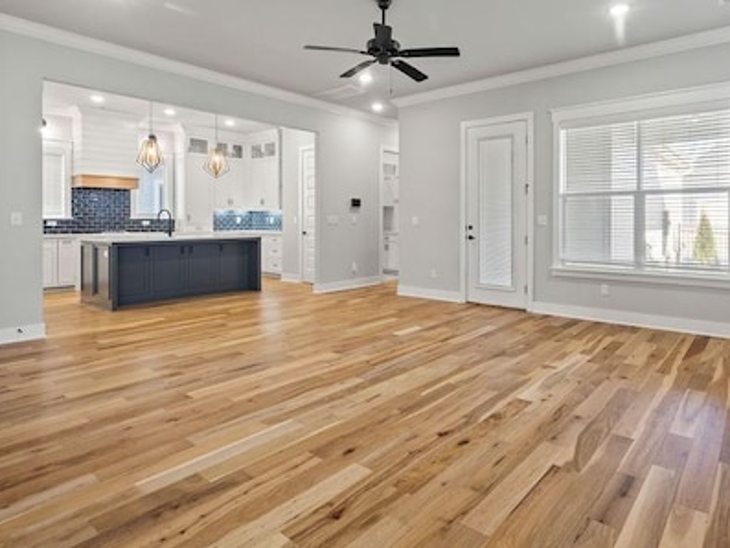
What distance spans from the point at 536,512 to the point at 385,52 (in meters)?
3.41

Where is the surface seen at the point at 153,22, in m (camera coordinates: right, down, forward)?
(-1.89, -2.32, 4.55)

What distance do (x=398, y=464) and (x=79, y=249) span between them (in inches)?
274

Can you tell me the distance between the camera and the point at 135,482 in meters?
2.31

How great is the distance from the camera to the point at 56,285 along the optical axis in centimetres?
854

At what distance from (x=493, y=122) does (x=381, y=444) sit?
4515mm

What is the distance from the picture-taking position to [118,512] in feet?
6.88

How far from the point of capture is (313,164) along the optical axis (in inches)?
316

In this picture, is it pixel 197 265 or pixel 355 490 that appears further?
pixel 197 265

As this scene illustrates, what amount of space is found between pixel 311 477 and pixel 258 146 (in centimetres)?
882

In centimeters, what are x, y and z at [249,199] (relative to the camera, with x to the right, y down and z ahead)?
(-230, -160, 1036)

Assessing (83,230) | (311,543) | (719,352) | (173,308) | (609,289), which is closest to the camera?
(311,543)

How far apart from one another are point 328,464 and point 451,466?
56 centimetres

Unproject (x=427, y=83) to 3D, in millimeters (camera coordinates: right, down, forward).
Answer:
(856, -2538, 6068)

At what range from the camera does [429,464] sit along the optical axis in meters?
2.25

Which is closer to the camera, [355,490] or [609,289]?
[355,490]

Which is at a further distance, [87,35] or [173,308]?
[173,308]

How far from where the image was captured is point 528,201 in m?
5.41

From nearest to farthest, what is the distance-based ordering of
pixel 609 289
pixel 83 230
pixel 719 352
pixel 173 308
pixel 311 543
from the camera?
pixel 311 543
pixel 719 352
pixel 609 289
pixel 173 308
pixel 83 230

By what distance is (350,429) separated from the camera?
105 inches

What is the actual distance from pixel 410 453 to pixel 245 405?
1169 mm

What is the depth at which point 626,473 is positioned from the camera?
205 cm

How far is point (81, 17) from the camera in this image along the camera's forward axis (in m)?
4.53
